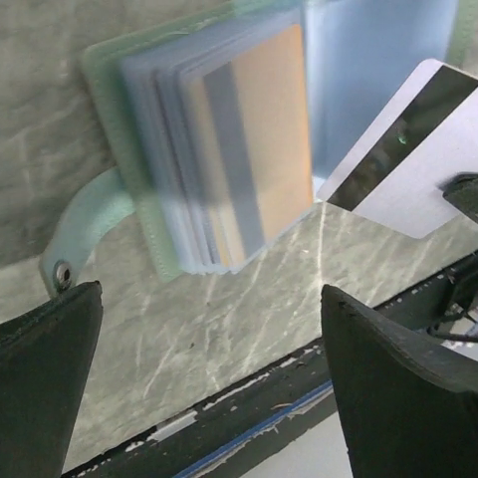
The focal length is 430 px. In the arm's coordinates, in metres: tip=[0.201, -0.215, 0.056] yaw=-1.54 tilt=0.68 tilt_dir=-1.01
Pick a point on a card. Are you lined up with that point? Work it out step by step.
Card: at (455, 126)
Going straight down, the gripper lands at: (153, 237)
Error right in the image: about 0.078 m
Error up in the image: about 0.053 m
Image right, in the arm's axes = (cos(yaw), sin(yaw)) = (cos(-1.54), sin(-1.54)) = (0.031, -1.000)
Image up, in the arm's axes = (-sin(yaw), cos(yaw)) = (1.000, 0.031)
Move = error right * image right + error up * image up = 0.078 * (0.031, -1.000) + 0.053 * (1.000, 0.031) = (0.055, -0.076) m
Goal = tip + move = (0.201, -0.215) + (0.055, -0.076) = (0.256, -0.291) m
Distance to move = sqrt(0.055^2 + (-0.076)^2) = 0.094 m
Lined up (within 0.02 m)? 0.094 >= 0.02, so no
